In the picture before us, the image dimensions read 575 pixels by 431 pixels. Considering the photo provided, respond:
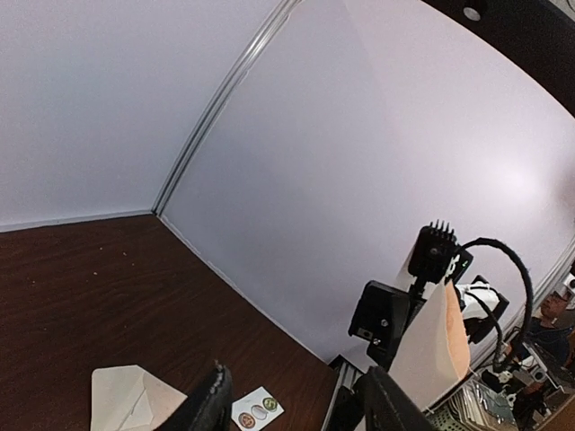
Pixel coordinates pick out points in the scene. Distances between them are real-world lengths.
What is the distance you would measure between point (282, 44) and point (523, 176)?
738mm

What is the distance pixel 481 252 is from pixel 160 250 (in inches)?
31.71

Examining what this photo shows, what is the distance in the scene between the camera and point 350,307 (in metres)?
0.76

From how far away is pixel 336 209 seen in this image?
751 mm

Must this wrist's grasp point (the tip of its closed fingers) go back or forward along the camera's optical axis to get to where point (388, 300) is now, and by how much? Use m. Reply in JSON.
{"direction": "forward", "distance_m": 0.183}

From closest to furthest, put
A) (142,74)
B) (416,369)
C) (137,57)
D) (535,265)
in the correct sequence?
1. (416,369)
2. (137,57)
3. (142,74)
4. (535,265)

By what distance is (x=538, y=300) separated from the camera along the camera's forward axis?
1.942ft

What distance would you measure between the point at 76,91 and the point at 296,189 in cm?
56.4

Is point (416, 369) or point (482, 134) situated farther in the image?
point (482, 134)

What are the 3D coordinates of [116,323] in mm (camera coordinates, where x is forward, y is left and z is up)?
(450, 315, -175)

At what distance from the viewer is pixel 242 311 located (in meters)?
0.72

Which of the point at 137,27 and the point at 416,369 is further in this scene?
the point at 137,27

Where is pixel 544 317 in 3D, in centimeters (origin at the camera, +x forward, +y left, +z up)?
(59.4, -66.4, -24.8)

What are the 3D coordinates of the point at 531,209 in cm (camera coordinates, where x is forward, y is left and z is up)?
(59.9, -59.1, 3.7)

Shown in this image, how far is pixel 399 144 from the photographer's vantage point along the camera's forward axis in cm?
69.2

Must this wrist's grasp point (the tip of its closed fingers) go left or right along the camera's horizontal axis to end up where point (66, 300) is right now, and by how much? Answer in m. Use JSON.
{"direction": "left", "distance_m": 0.396}

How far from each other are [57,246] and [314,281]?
61.9cm

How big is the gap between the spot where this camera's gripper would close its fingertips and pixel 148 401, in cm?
41.2

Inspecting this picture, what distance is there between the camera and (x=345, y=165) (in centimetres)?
73.7

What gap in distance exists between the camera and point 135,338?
0.45m

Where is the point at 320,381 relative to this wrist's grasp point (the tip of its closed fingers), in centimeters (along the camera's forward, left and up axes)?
(56.2, -5.8, -32.1)

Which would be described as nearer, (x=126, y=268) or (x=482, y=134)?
(x=126, y=268)

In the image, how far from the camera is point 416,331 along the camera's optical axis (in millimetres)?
187

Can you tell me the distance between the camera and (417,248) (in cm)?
25.0

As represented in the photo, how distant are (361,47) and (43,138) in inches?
30.32

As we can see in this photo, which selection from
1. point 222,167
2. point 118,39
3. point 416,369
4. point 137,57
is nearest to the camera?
point 416,369

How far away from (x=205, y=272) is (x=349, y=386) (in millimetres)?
481
